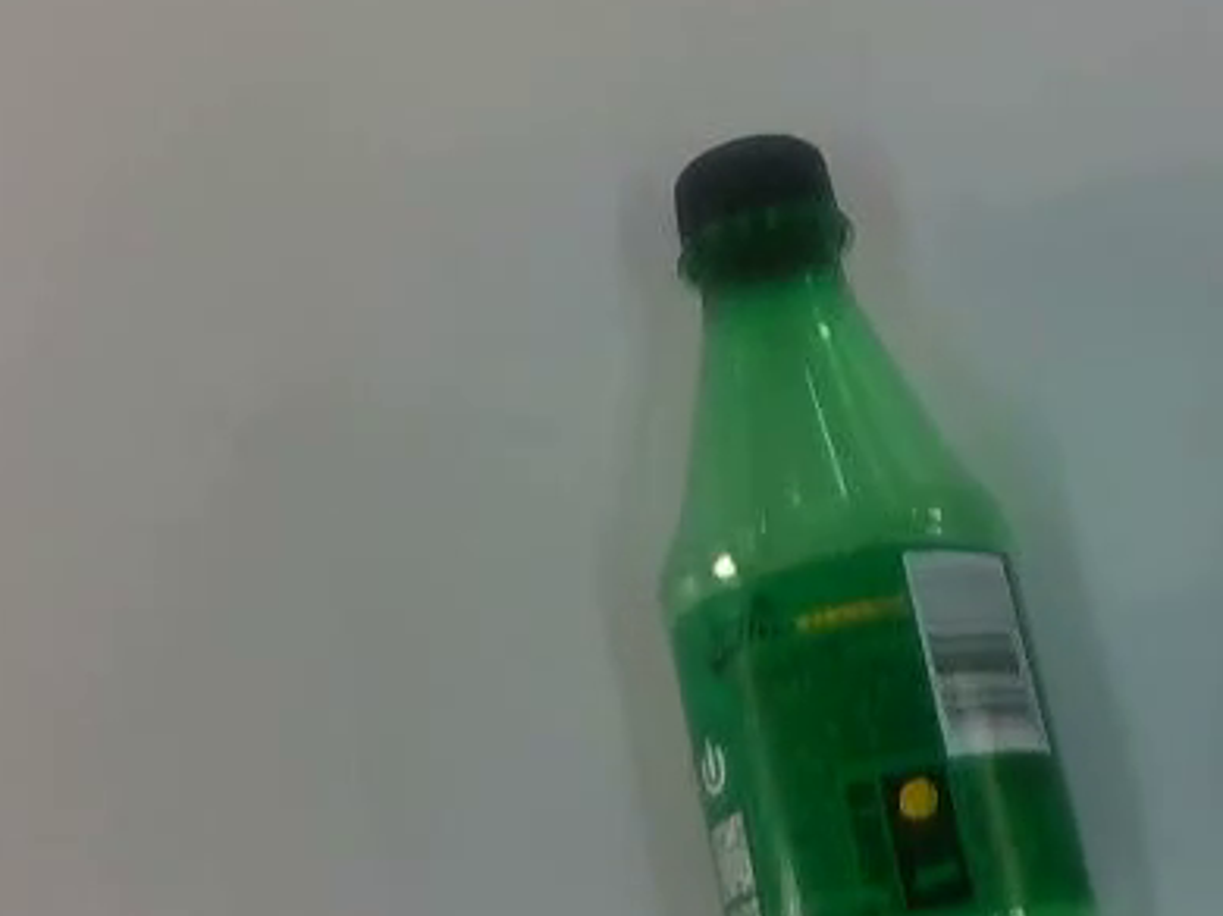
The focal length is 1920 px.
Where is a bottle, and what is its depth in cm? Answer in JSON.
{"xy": [895, 842], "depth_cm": 28.9}
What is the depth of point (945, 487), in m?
0.325
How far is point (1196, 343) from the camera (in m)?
0.369
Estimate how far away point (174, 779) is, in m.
0.357
